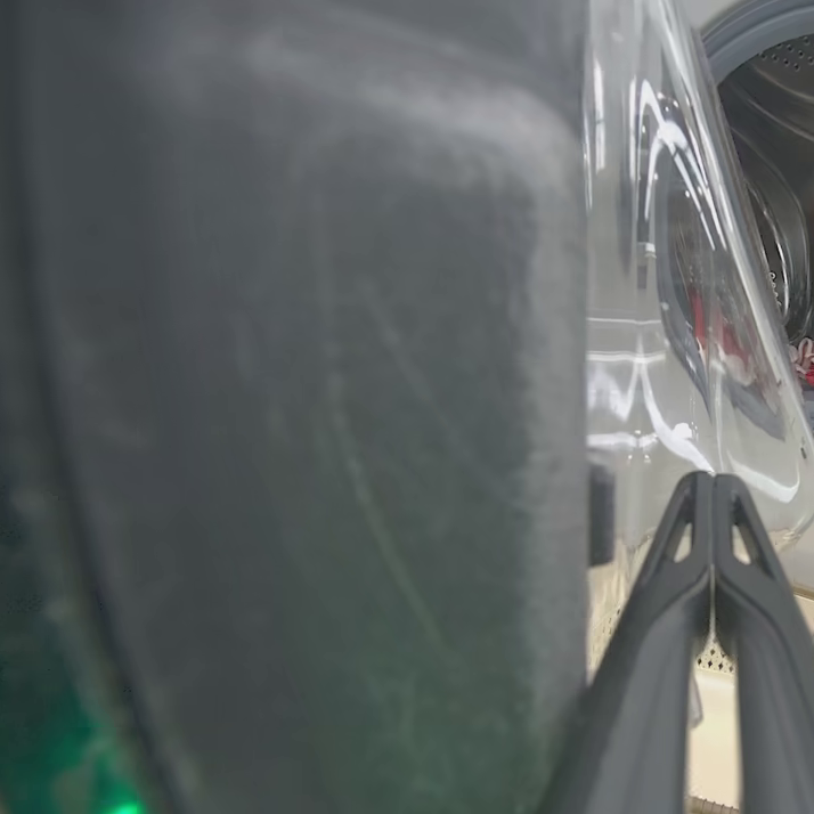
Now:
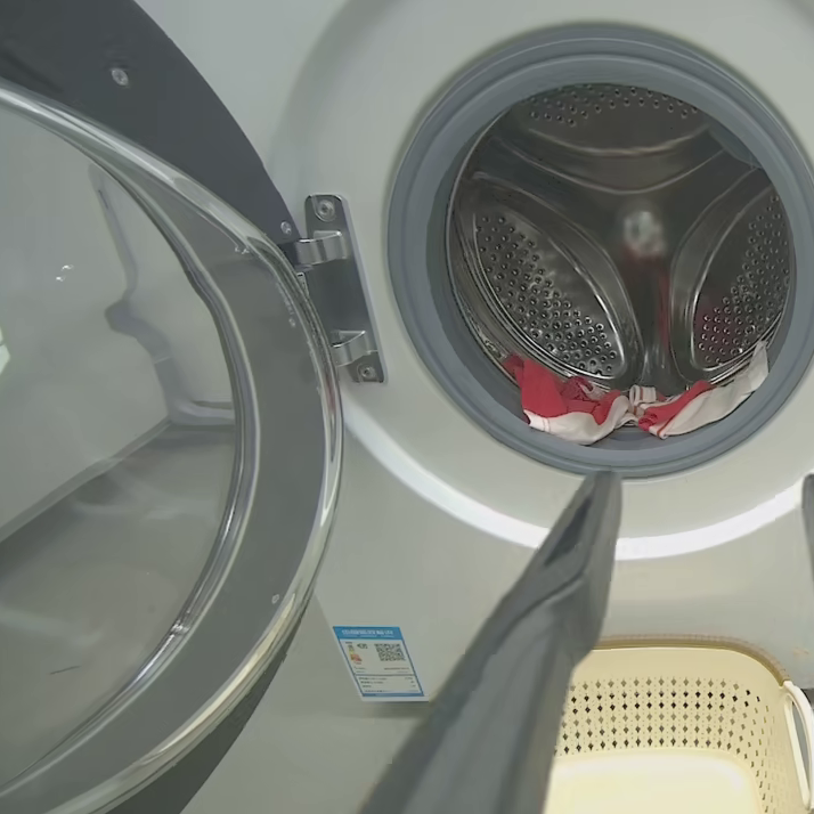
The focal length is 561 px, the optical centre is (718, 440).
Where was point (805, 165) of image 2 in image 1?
out of view
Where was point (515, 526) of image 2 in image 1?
[673, 444]
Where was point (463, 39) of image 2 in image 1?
out of view
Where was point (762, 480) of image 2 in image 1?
out of view
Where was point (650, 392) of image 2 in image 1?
out of view
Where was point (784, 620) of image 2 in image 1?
out of view
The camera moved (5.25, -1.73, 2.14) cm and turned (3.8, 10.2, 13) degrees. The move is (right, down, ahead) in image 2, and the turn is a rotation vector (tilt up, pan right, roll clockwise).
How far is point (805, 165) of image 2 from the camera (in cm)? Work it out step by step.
In image 1: out of view, so can't triangulate
Estimated depth ≈ 39.5 cm
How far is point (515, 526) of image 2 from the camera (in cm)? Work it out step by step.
In image 1: (673, 444)
Lens distortion: small
Corrected for the turn = (673, 444) rotated by (-3.8, -10.2, -13) degrees = (577, 504)
Shift in x = 577 − 515 = 62 px
Pixels from centre = 577 − 718 = -141 px
Depth = (focal length × move right − pixels from centre × move ahead) / shift = (561 × 5.25 − (-141) × 2.14) / 62 = (2945.25 − (-301.74)) / 62 = 3246.99 / 62 = 52.4 cm
